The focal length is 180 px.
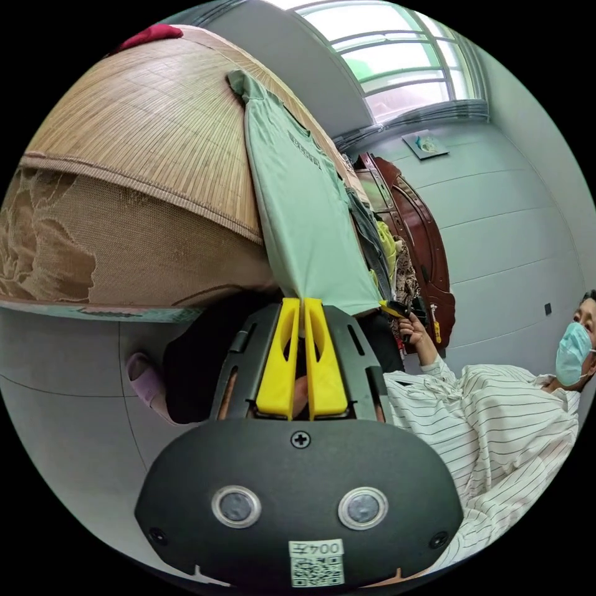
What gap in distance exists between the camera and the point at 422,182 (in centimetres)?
160.5

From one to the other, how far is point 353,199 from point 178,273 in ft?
3.239

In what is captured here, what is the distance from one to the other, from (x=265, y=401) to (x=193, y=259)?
0.595 ft

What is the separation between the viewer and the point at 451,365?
1276mm

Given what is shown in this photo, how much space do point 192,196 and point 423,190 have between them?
2.538 meters

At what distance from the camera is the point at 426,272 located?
4.817ft

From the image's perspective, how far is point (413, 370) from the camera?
1.454 m

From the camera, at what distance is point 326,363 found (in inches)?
3.05

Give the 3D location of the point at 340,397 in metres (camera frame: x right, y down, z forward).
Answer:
(0.017, 0.040, 0.063)

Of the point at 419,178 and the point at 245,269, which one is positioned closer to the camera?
the point at 245,269

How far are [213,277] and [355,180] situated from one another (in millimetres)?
2110

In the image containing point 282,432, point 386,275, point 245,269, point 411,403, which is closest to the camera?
point 282,432

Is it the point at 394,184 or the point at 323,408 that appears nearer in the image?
the point at 323,408

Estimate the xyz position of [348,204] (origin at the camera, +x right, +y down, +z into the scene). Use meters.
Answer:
(0.277, -0.524, 0.879)

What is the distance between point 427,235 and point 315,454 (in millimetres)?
2131

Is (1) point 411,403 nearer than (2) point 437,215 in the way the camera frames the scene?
Yes

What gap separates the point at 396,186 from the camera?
1.736 m

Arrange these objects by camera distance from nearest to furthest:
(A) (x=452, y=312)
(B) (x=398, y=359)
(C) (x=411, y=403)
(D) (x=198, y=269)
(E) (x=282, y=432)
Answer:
1. (E) (x=282, y=432)
2. (D) (x=198, y=269)
3. (C) (x=411, y=403)
4. (B) (x=398, y=359)
5. (A) (x=452, y=312)

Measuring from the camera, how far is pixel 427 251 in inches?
58.52

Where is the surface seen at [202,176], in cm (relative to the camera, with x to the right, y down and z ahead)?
(-10.3, -13.1, 14.7)

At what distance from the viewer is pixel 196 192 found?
13.9 cm

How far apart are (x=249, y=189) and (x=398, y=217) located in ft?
6.252

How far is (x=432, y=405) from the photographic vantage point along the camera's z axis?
0.288 meters
